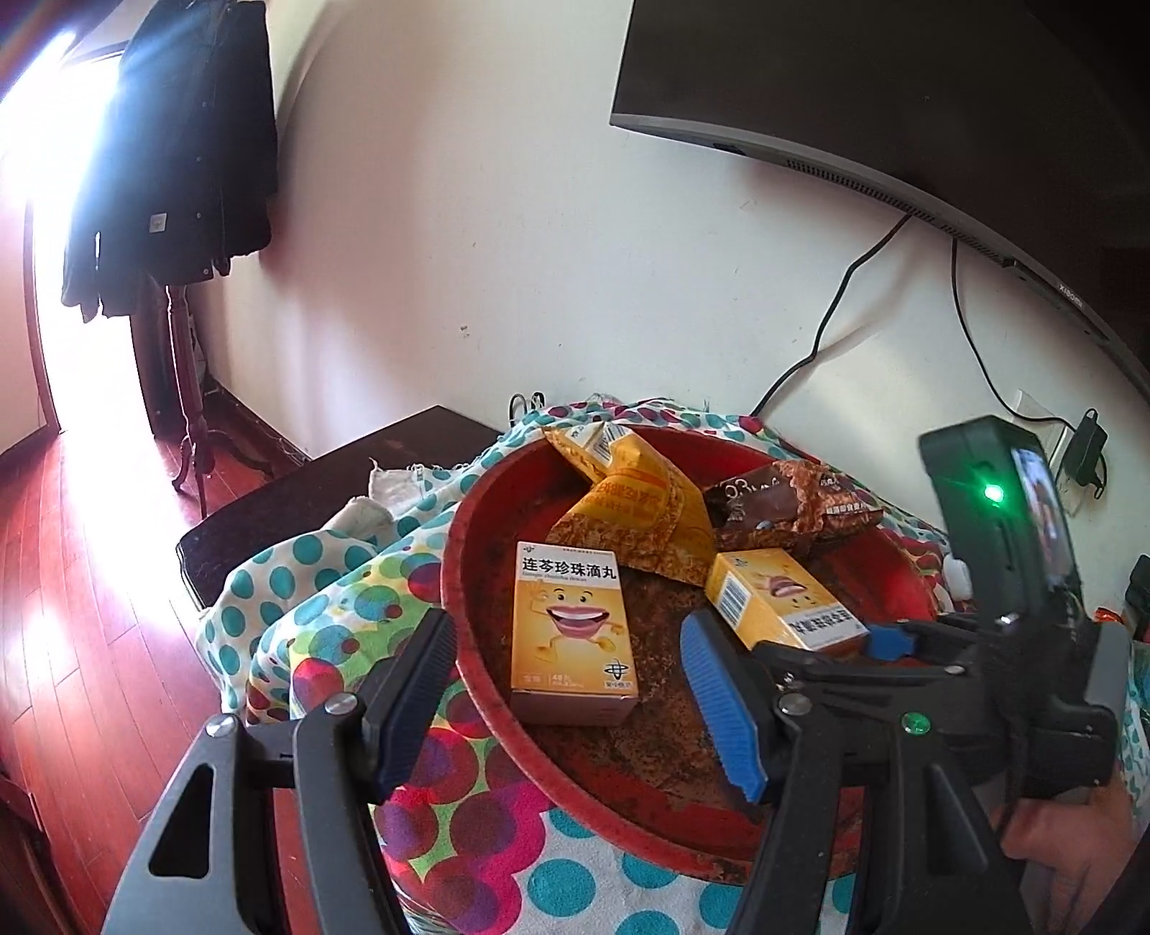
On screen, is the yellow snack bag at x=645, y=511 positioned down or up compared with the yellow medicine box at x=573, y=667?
Up

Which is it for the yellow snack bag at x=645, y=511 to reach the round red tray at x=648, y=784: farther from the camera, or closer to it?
Closer

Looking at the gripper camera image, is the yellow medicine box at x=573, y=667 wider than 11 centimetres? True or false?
False

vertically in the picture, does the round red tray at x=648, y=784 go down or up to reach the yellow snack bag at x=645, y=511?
Up

